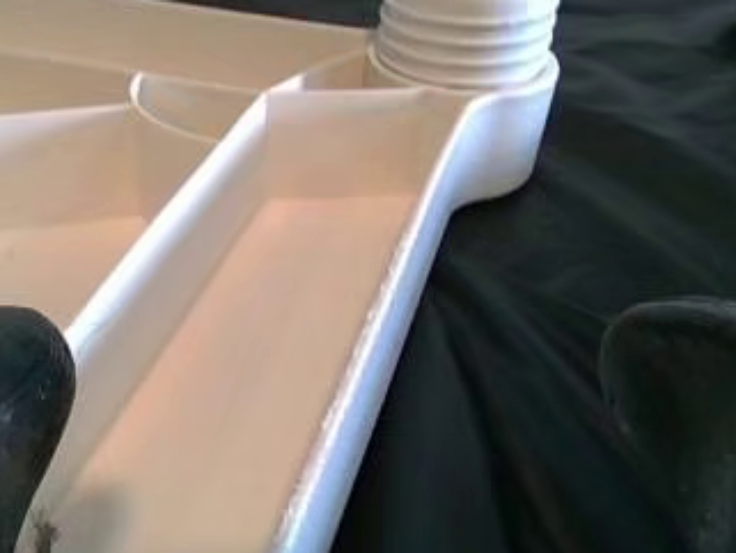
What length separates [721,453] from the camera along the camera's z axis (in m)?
0.086

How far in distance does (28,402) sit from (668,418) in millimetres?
62

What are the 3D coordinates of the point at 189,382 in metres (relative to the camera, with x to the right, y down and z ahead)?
(-0.036, 0.021, 0.184)

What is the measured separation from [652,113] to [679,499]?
0.256 metres

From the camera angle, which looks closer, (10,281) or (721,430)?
(721,430)

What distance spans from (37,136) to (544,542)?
0.149m

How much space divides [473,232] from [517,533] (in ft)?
0.332

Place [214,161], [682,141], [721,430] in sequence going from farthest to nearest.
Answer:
[682,141] → [214,161] → [721,430]

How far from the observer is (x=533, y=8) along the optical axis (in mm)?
250

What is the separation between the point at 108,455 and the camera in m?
0.162

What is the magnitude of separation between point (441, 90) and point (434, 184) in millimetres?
31

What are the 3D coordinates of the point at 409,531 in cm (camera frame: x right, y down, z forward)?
(0.7, 4.5, 16.9)

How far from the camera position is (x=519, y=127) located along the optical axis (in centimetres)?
25.9

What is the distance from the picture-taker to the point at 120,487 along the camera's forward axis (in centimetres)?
15.6

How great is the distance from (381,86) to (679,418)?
18.2cm

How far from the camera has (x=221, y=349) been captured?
0.195 meters

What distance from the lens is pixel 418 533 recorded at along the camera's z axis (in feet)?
0.552

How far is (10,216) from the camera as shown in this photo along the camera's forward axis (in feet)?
0.739

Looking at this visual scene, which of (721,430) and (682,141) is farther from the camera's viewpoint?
(682,141)

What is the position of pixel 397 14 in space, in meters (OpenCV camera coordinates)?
(0.008, -0.072, 0.256)

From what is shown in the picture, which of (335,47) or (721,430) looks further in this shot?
(335,47)

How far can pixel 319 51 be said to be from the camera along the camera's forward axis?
0.268 m

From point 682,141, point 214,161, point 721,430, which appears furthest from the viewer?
point 682,141
